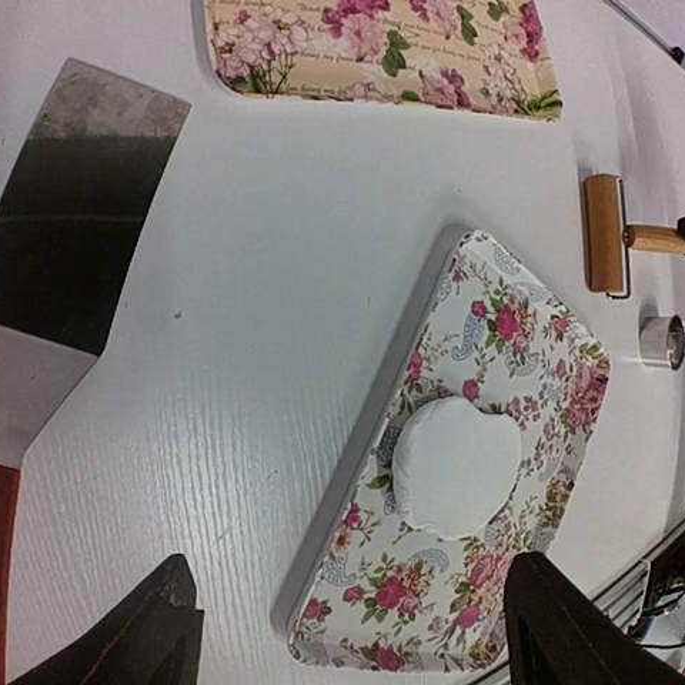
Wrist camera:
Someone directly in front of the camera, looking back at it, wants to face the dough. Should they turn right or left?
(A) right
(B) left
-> (B) left
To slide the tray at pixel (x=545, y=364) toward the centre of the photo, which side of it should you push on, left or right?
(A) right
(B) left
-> (A) right
